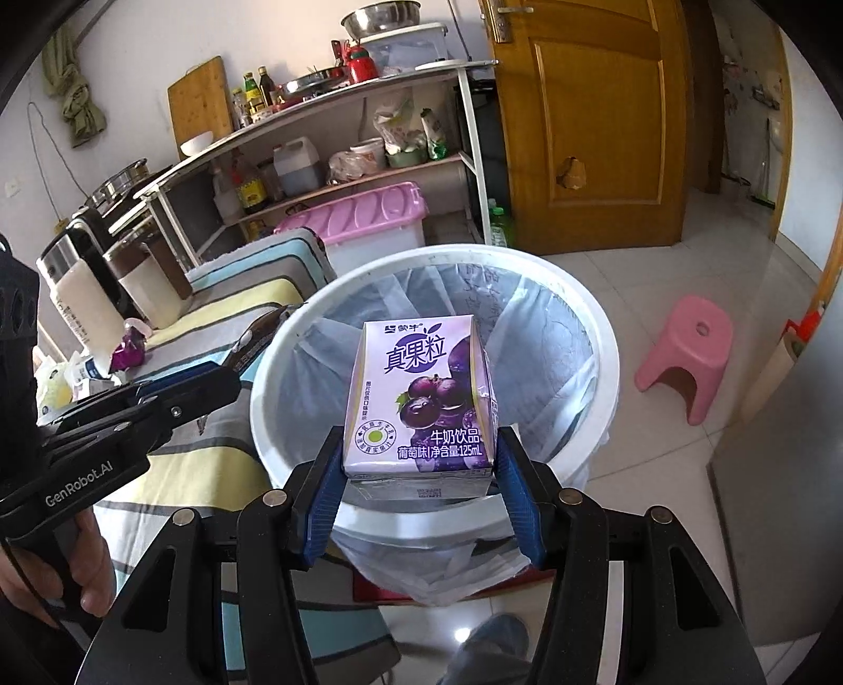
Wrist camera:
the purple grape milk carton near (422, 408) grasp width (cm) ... 5.4
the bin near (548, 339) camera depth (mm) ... 248
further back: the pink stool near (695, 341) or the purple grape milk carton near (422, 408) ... pink stool
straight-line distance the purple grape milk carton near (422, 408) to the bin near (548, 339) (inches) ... 6.8
